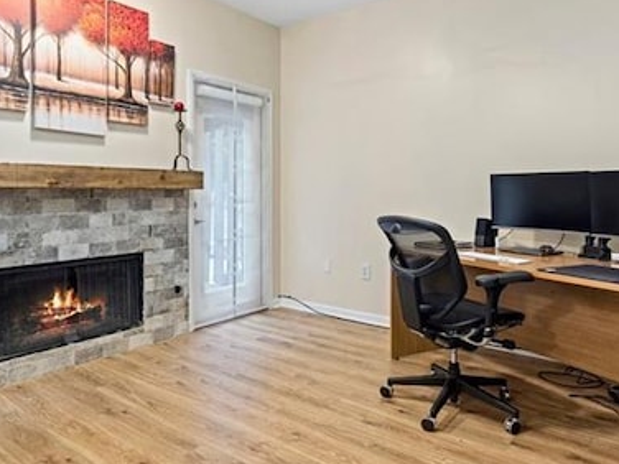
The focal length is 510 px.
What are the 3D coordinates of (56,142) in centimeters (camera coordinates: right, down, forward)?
(-162, -58, 318)

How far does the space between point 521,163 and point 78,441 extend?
124 inches

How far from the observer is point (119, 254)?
3.61 metres

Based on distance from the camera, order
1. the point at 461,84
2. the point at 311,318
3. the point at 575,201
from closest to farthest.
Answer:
the point at 575,201 < the point at 461,84 < the point at 311,318

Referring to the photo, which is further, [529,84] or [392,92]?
[392,92]

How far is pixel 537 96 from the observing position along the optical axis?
11.5 ft

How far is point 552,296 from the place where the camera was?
3240mm

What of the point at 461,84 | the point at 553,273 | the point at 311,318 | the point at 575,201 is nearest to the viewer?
the point at 553,273

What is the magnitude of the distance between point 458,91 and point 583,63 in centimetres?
84

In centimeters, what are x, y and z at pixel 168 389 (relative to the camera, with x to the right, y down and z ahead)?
(-82, 90, 300)

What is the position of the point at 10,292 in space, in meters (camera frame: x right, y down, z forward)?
(-1.81, 0.36, 3.05)

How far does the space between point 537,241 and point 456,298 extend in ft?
4.31

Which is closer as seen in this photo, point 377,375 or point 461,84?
point 377,375

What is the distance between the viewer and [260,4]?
14.1 ft

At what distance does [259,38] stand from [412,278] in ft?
9.96

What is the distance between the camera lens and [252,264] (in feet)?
16.0

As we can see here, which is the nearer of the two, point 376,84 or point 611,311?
point 611,311

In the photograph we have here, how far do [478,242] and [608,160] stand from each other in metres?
0.94

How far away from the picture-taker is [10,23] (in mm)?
2855

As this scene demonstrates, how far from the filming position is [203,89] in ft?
13.8

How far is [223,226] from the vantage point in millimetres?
4576

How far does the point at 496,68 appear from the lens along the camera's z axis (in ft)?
12.0

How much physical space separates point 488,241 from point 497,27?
1.53 metres
